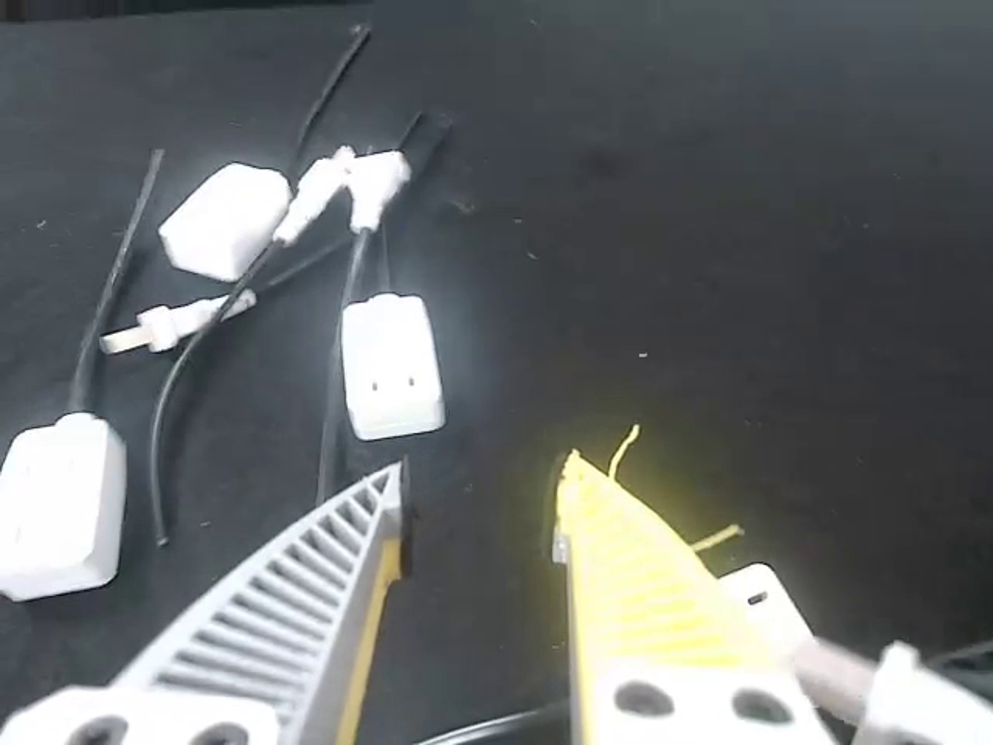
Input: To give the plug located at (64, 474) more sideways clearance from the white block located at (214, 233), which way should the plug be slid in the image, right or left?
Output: left
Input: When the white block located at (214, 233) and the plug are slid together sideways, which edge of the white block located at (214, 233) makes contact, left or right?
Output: left
